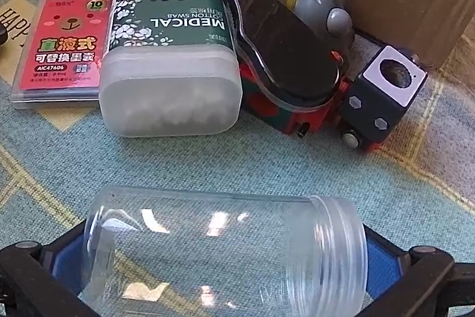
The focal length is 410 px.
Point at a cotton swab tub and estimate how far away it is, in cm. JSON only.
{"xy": [169, 59], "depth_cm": 17.5}
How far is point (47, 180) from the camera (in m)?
0.18
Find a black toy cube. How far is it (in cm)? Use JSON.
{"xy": [385, 91], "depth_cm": 17.3}
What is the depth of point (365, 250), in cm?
11.5
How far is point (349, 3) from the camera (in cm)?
25.3
